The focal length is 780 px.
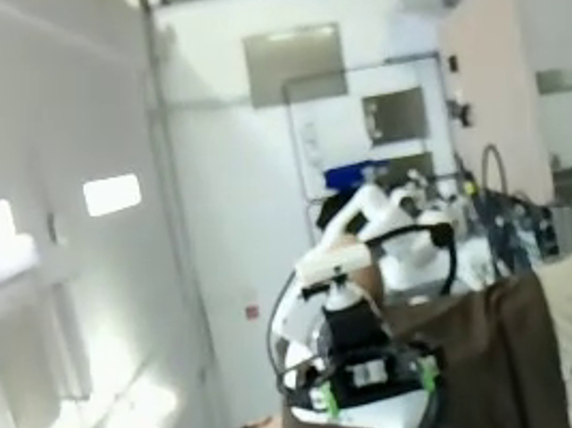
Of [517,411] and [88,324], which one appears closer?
[517,411]

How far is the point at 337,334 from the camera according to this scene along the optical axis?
814 mm

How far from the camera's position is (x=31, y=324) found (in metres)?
3.089

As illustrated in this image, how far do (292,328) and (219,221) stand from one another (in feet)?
17.423

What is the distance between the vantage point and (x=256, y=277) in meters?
6.078

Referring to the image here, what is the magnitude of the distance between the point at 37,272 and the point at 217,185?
9.902 feet

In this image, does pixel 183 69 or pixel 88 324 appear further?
pixel 183 69

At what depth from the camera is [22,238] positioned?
321.2cm

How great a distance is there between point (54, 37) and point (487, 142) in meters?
2.684

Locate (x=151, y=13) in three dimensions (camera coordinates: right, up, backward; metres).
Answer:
(-1.121, 1.624, -6.227)

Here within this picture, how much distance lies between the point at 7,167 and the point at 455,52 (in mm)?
1900

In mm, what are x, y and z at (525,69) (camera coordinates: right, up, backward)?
(583, 362, -1854)

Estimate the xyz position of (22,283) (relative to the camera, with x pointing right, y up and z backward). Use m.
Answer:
(-1.086, -0.272, -3.103)

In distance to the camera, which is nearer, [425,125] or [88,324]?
[88,324]

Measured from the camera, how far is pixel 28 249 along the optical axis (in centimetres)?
323.4

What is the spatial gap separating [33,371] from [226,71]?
379.8 centimetres

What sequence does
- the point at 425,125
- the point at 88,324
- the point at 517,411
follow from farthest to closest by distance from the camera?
the point at 425,125
the point at 88,324
the point at 517,411

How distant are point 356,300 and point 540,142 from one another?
119.1 centimetres

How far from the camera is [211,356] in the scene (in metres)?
5.959

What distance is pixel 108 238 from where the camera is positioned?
4338 mm

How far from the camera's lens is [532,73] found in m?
1.847

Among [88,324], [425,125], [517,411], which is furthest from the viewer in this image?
[425,125]

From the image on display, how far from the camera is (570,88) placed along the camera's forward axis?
184.2 cm
